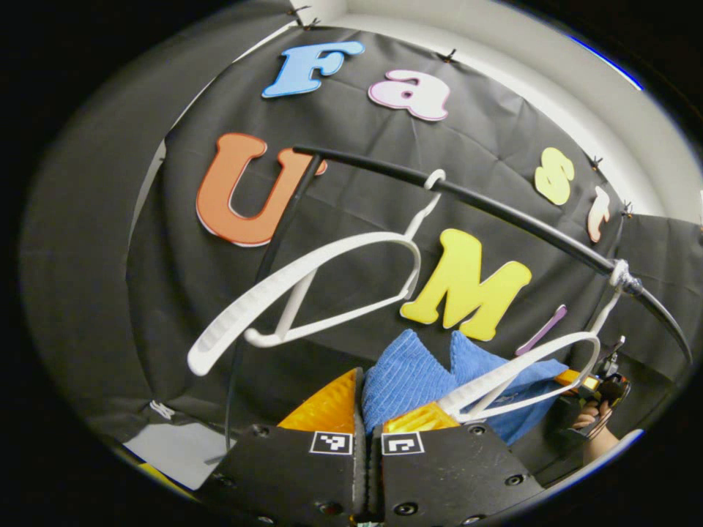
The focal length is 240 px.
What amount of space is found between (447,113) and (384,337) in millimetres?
661

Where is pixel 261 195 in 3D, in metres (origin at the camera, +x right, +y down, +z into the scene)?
(-0.199, -0.170, 0.468)

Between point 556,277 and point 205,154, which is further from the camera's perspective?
point 556,277

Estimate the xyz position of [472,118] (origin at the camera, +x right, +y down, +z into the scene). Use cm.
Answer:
(30.6, -44.1, 44.0)

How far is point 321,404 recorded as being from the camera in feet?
0.30

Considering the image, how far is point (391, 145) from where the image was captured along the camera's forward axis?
45.4 centimetres

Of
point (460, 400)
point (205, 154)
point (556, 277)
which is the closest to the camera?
point (460, 400)

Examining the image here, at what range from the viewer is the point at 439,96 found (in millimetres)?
418

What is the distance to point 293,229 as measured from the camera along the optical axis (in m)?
0.49

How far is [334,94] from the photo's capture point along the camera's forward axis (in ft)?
1.36

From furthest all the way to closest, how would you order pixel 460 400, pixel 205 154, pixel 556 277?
pixel 556 277 → pixel 205 154 → pixel 460 400

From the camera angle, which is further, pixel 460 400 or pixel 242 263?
pixel 242 263

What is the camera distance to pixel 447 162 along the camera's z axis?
1.527 feet

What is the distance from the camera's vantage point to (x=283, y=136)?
44.0 centimetres

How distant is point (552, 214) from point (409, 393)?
748 millimetres

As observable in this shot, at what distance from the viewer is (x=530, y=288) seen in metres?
0.53

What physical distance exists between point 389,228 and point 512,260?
35.2cm

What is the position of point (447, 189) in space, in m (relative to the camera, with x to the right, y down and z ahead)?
(0.088, -0.080, 0.195)

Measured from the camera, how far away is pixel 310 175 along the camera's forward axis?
0.29m

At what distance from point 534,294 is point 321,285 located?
0.61 metres

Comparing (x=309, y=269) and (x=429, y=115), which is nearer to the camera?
(x=309, y=269)

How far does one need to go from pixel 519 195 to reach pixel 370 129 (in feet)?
1.42

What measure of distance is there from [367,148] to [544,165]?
1.791ft
